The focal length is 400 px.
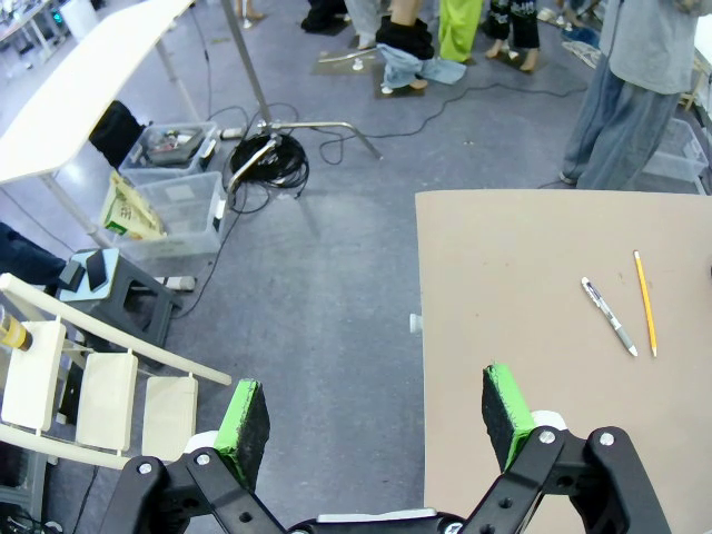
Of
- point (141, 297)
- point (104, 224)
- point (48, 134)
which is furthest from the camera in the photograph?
point (141, 297)

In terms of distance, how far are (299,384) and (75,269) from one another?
0.922 meters

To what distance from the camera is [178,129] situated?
79.10 inches

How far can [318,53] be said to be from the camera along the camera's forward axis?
7.965 feet

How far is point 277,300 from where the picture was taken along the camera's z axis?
62.64 inches

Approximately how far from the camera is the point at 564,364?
47.9 centimetres

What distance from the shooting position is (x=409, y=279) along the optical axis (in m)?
1.562

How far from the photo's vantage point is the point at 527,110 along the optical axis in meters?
1.963

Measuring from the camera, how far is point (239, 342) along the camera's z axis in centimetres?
152.1

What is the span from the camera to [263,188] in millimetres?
1891

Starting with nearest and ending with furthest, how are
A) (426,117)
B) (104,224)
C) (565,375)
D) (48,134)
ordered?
(565,375) → (48,134) → (104,224) → (426,117)

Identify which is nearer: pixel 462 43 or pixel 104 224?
pixel 104 224

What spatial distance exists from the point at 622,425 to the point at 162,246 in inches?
70.77

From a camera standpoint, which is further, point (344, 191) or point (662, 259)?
point (344, 191)

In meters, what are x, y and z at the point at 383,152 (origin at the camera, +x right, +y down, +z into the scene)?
(0.136, -0.582, 1.904)

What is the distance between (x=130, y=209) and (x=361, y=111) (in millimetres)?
1286

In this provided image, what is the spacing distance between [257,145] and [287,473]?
1531mm

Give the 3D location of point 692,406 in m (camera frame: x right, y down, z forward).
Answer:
(0.488, 0.195, 0.411)

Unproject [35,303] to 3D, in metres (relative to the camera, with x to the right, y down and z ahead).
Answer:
(-0.800, 0.077, 0.778)

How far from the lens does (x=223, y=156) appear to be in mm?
2050

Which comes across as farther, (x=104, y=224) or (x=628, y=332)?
(x=104, y=224)

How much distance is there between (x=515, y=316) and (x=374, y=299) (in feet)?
3.370

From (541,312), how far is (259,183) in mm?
1643
